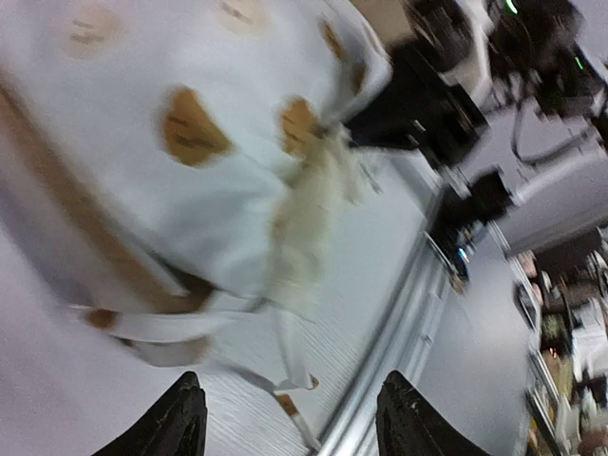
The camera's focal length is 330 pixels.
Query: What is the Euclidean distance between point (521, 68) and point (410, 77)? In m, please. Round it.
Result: They're about 0.10m apart.
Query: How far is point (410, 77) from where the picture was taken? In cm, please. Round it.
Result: The depth is 21cm.
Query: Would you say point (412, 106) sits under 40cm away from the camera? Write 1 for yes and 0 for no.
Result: 1
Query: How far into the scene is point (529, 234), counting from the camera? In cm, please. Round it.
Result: 69cm.
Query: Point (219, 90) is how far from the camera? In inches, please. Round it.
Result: Around 6in.
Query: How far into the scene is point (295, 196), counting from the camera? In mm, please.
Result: I'd estimate 194mm.
